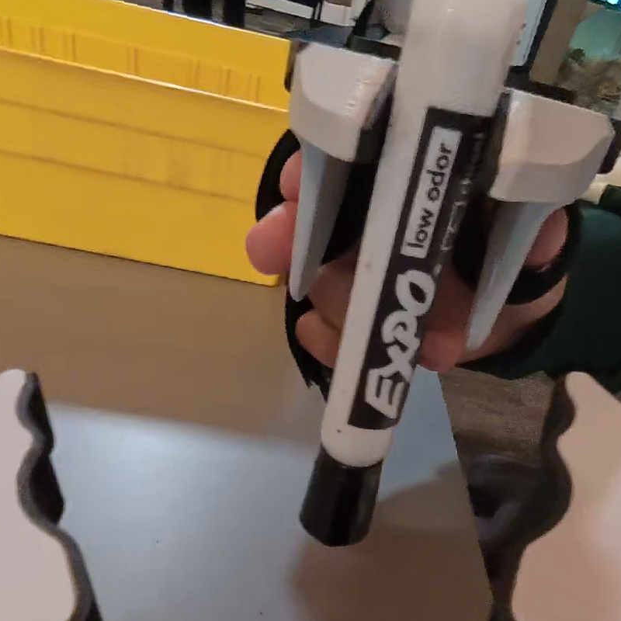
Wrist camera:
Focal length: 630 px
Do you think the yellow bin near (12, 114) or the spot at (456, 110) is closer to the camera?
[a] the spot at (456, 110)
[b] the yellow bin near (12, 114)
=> a
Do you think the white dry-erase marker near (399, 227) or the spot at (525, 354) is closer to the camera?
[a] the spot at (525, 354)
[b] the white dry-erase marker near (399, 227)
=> b
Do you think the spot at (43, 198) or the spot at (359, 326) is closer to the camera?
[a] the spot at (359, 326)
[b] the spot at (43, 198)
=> a
